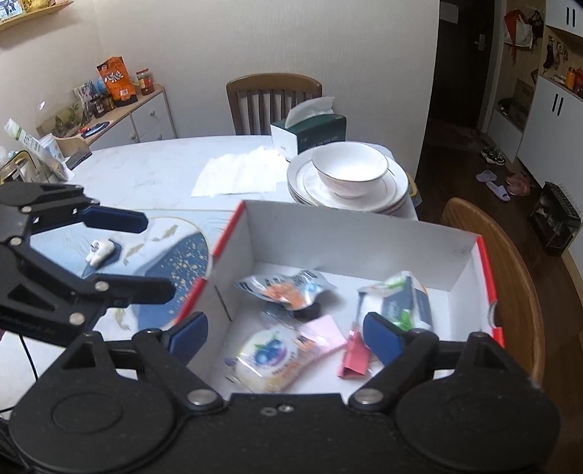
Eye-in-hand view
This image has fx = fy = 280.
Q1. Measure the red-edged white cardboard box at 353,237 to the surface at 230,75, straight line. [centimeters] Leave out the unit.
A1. 115.1

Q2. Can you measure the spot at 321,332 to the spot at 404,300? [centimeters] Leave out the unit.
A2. 10.1

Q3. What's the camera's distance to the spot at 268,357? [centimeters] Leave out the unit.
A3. 24.7

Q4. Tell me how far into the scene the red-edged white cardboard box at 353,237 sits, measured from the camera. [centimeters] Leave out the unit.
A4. 31.3

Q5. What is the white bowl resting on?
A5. a stack of plates

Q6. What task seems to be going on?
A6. packing or unpacking items in a box

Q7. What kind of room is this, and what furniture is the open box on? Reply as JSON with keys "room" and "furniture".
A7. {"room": "kitchen or dining area", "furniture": "table"}

